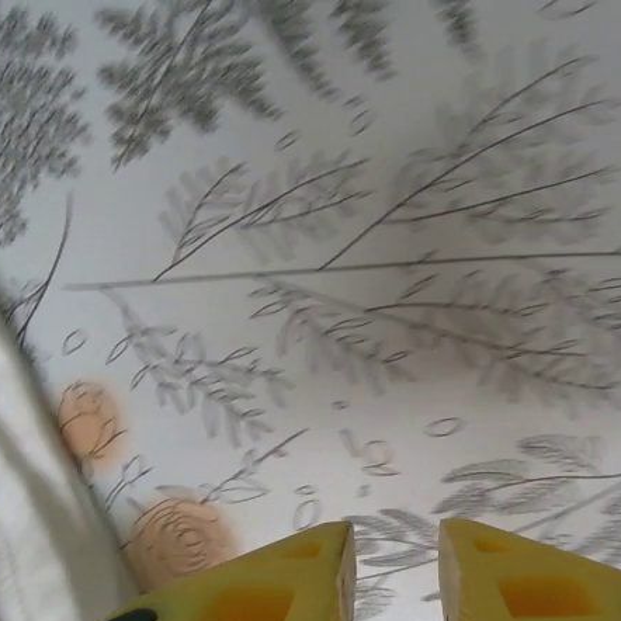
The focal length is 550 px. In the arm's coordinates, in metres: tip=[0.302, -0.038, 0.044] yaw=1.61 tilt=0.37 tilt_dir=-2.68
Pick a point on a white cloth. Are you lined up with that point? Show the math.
White cloth: pixel (31, 572)
Going straight down, the gripper lands at: (417, 479)
Error right in the image ~ -0.103 m
Error up in the image ~ -0.030 m
Image right, in the arm's axes = (cos(yaw), sin(yaw)) = (cos(1.61), sin(1.61)) = (-0.039, 0.999)
Image up, in the arm's axes = (-sin(yaw), cos(yaw)) = (-0.999, -0.039)
Move = error right * image right + error up * image up = -0.103 * (-0.039, 0.999) + (-0.030) * (-0.999, -0.039) = (0.034, -0.102) m
Goal = tip + move = (0.302, -0.038) + (0.034, -0.102) = (0.336, -0.140) m
Length of the move = sqrt(0.034**2 + (-0.102)**2) = 0.108 m
Lined up (within 0.02 m)? 0.108 >= 0.02, so no
